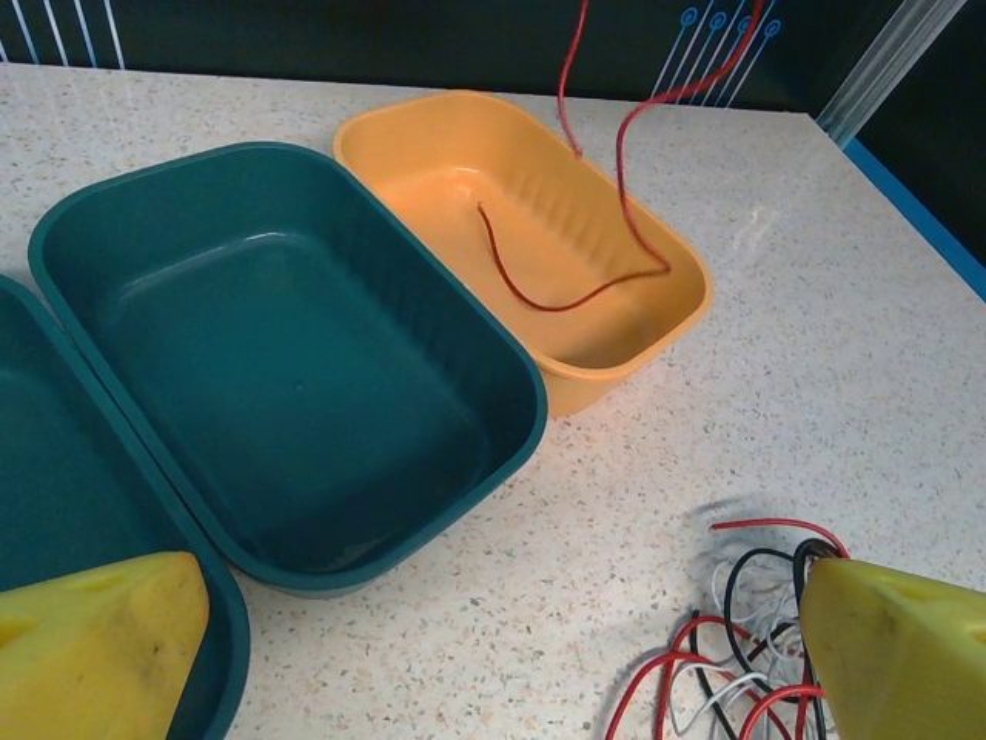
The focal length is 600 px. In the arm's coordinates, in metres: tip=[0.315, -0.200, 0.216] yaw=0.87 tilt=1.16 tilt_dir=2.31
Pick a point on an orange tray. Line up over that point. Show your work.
Orange tray: at (370, 139)
Spot straight below the gripper: below the image
Gap right in the image ≈ -0.052 m
Gap up in the image ≈ 0.336 m
Image right, in the arm's axes = (cos(yaw), sin(yaw)) = (cos(0.87), sin(0.87)) = (0.645, 0.764)
Image up, in the arm's axes = (-sin(yaw), cos(yaw)) = (-0.764, 0.645)
Move = gap right × image right + gap up × image up = -0.052 × (0.645, 0.764) + 0.336 × (-0.764, 0.645) = (-0.290, 0.177) m
Goal = tip + move = (0.315, -0.200) + (-0.290, 0.177) = (0.025, -0.023) m
Distance to move = √((-0.290)² + 0.177²) = 0.340 m
Lined up to begin with (within 0.02 m)? 0.340 ≥ 0.02, so no
